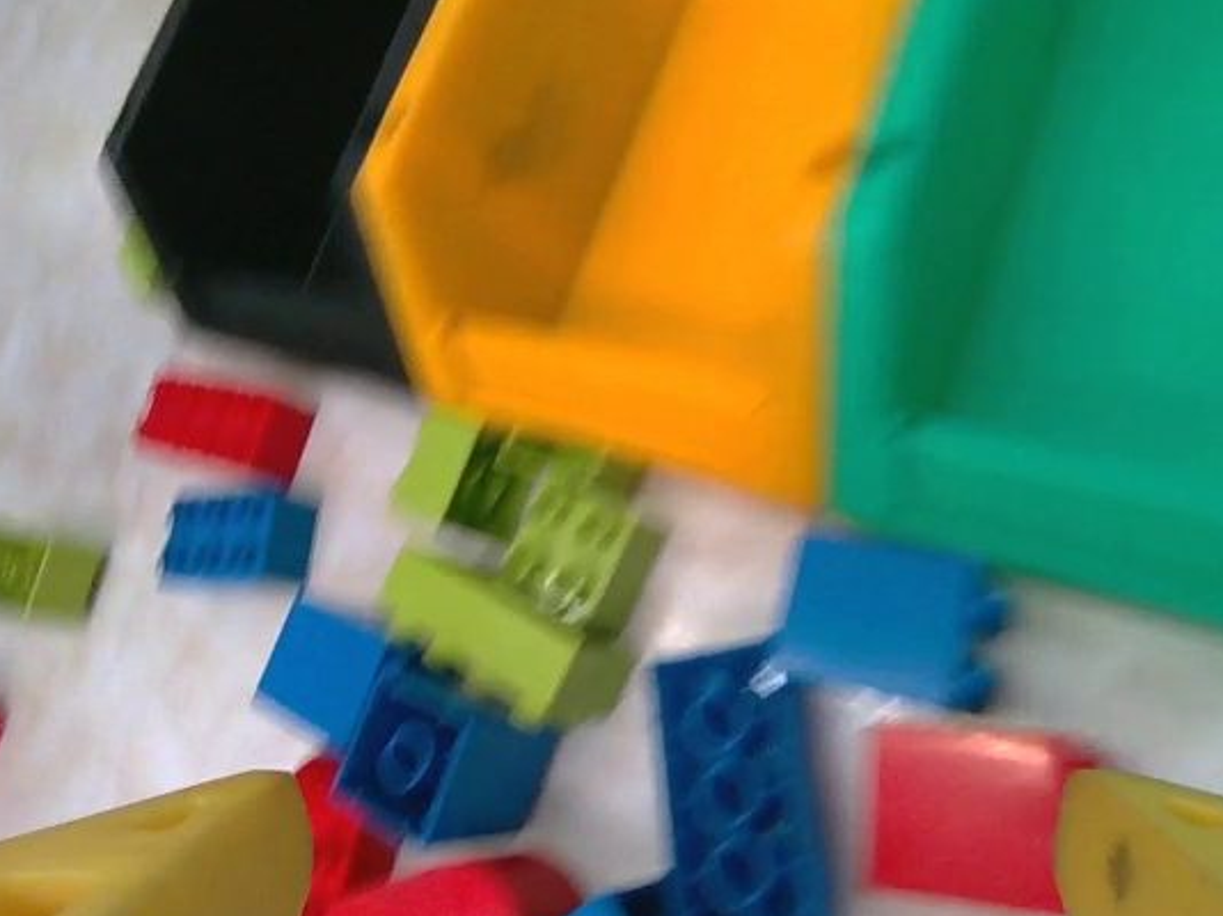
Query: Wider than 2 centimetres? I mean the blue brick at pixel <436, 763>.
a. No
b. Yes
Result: b.
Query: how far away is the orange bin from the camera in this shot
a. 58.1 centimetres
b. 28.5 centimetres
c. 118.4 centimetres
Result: b.
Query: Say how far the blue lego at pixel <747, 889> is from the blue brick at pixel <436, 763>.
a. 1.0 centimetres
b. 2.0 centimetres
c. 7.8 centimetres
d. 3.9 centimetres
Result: c.
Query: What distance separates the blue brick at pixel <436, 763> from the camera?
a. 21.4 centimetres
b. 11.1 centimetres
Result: a.
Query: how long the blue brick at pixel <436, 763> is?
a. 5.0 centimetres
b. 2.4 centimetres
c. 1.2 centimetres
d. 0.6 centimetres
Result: a.
